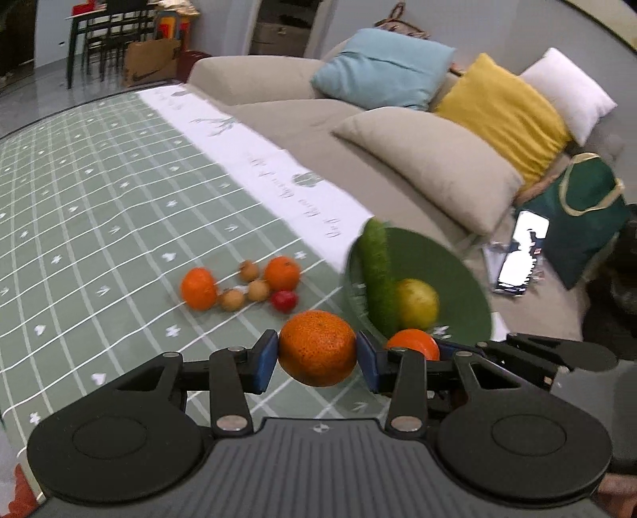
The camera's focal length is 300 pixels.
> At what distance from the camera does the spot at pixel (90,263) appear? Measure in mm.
294 mm or so.
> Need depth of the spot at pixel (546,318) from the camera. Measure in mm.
Approximately 466 mm.
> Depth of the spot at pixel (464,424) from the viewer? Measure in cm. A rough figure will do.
6 cm, roughly.
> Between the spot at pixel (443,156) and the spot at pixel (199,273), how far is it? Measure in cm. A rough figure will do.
Looks like 54 cm.
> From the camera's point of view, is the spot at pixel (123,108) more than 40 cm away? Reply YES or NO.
YES.
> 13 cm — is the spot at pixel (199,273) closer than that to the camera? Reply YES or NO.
NO.
